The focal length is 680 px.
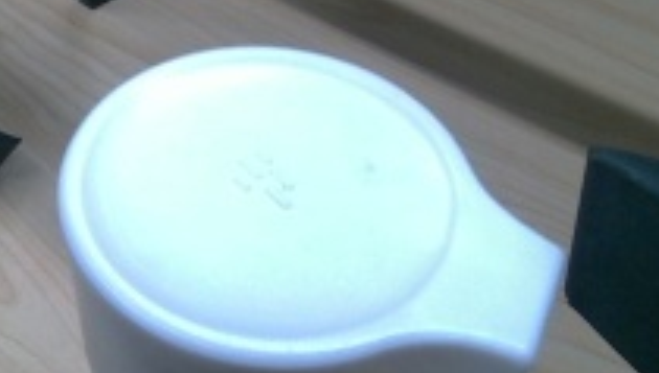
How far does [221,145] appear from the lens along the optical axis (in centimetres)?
9.3

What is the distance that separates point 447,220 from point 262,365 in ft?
0.101

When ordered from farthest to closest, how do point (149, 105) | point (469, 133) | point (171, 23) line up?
point (171, 23), point (469, 133), point (149, 105)

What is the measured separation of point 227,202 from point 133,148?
0.016m

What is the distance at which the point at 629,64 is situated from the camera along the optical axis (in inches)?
13.70

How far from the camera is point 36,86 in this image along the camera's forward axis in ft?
0.912

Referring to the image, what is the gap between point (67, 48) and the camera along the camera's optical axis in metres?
0.297

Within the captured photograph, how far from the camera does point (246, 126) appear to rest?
0.097 m

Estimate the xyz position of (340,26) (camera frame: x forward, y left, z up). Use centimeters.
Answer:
(33.7, -0.5, 7.9)

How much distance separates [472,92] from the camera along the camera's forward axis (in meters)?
0.317

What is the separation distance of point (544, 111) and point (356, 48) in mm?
87

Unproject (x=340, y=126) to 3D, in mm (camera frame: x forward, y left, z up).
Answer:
(100, -1, 9)

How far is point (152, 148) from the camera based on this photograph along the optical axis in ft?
0.295

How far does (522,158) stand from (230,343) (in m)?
0.236

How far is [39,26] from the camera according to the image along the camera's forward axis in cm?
30.5

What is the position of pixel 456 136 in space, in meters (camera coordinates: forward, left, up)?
(0.296, -0.051, 0.021)

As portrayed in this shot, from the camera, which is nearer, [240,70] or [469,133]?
[240,70]

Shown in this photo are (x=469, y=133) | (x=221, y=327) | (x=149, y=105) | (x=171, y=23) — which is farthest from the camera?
(x=171, y=23)

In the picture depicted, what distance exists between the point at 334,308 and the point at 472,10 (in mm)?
310

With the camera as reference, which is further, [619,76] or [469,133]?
[619,76]

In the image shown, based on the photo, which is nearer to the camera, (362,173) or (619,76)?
(362,173)

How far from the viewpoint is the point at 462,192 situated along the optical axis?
9.5 centimetres
